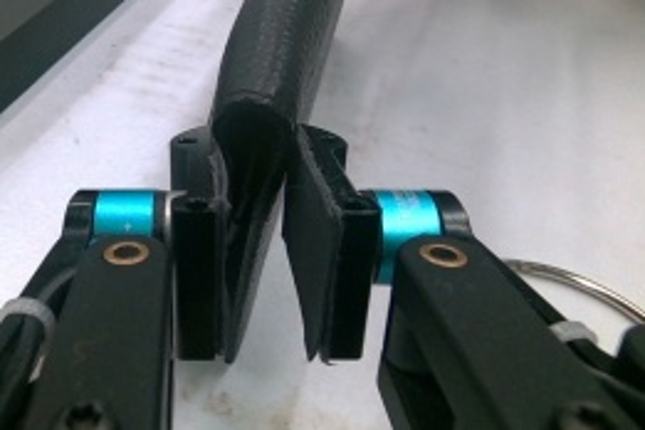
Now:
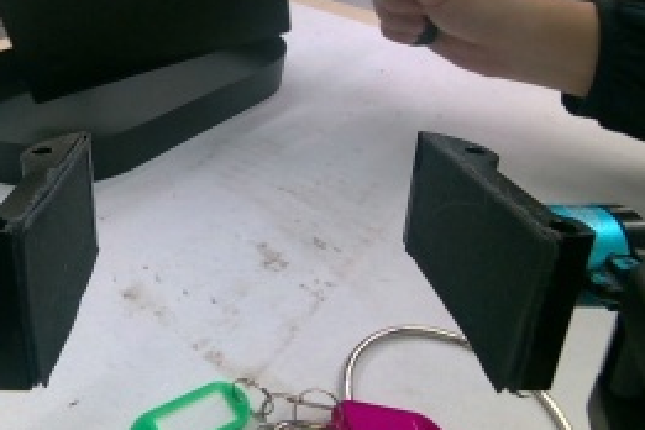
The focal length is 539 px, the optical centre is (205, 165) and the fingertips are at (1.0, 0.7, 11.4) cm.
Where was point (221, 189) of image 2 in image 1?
[142, 115]
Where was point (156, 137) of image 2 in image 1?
[26, 57]
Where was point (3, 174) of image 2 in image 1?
out of view
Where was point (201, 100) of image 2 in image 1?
out of view
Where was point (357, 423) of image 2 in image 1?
out of view
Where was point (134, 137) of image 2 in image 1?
out of view
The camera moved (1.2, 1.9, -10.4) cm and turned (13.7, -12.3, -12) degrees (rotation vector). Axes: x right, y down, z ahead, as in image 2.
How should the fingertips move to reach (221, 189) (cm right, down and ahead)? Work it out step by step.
Match in image 1: (142, 115)
Lens distortion: small
Corrected for the turn = (142, 115) rotated by (-13.7, 12.3, 12) degrees = (256, 244)
Shift in y = 244 - 189 = 55 px
Pixels from centre = 244 - 165 = 79 px
Depth = (focal length * move down - pixels from centre * move ahead) / shift = (539 * 1.9 - 79 * (-10.4)) / 55 = (1024.1 - (-821.6)) / 55 = 1845.7 / 55 = 33.6 cm
Right of the camera = (x - centre x) * depth / focal length = (221 - 205) * 33.6 / 539 = 1.0 cm
Down from the camera = (y - centre y) * depth / focal length = (189 - 165) * 33.6 / 539 = 1.5 cm
From the fingertips = (right, down, depth) - fingertips = (1.0, 1.5, 33.6) - (1.0, 0.7, 11.4) = (0.0, 0.8, 22.2) cm
Between the fingers? no
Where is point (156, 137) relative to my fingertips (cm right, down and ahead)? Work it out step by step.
Match in image 1: (26, 57)
Lens distortion: small
Corrected for the turn = (26, 57) rotated by (-13.7, 12.3, 12) degrees = (161, 168)
Shift in y = 168 - 137 = 31 px
Pixels from centre = 168 - 165 = 3 px
Depth = (focal length * move down - pixels from centre * move ahead) / shift = (539 * 1.9 - 3 * (-10.4)) / 31 = (1024.1 - (-31.2)) / 31 = 1055.3 / 31 = 34.0 cm
Right of the camera = (x - centre x) * depth / focal length = (156 - 205) * 34.0 / 539 = -3.1 cm
Down from the camera = (y - centre y) * depth / focal length = (137 - 165) * 34.0 / 539 = -1.8 cm
From the fingertips = (right, down, depth) - fingertips = (-3.1, -1.8, 34.0) - (1.0, 0.7, 11.4) = (-4.1, -2.5, 22.6) cm
Between the fingers? no
